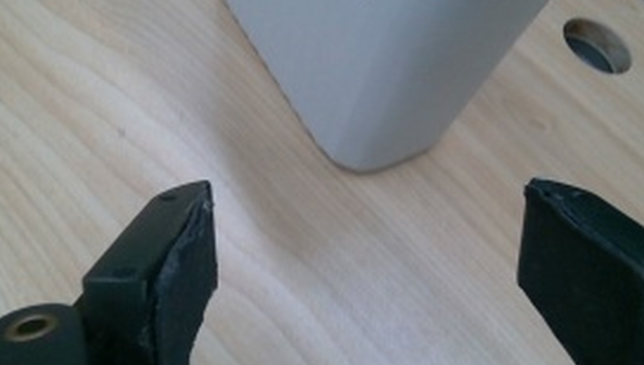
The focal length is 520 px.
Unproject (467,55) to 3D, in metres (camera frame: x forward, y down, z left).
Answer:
(0.176, -0.044, -0.050)

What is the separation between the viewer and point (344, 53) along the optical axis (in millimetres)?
187

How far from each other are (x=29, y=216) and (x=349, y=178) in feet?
0.43

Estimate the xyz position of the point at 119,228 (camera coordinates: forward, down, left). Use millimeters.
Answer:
(199, 18, 78)

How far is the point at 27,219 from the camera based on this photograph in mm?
192

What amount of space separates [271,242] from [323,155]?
0.05 meters

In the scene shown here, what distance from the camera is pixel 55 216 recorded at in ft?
0.64

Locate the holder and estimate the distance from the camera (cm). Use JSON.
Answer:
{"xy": [382, 24], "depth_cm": 16.4}

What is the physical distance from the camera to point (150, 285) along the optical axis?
67 mm

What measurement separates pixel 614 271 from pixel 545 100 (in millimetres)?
245

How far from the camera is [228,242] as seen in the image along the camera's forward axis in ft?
0.68

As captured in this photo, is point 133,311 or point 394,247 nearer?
point 133,311

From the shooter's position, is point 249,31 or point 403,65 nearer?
point 403,65

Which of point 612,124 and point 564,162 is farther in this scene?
point 612,124

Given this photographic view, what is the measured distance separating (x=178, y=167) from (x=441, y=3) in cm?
12.6

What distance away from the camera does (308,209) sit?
0.730ft

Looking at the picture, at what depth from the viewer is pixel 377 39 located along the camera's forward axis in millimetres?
169

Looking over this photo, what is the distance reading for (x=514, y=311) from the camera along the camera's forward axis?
0.22 metres
